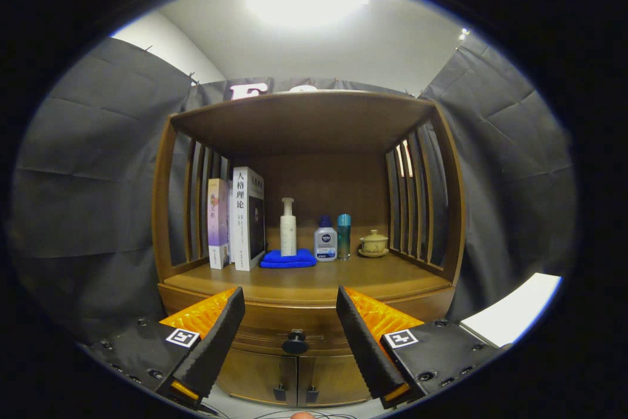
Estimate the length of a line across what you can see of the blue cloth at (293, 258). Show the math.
Real span ≈ 12.3 cm
Endpoints: (262, 260), (314, 257)
Apparent span = √((314 − 262)² + (260 − 257)²) = 52 px
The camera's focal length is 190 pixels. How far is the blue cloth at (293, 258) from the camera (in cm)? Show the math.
Depth = focal length × real span ÷ apparent span = 190 × 12.3 ÷ 52 = 44.9 cm
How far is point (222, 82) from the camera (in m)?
1.083
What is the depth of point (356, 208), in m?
0.601
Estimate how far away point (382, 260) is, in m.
0.469
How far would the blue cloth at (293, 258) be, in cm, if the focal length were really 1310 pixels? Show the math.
Depth = focal length × real span ÷ apparent span = 1310 × 12.3 ÷ 52 = 309.9 cm
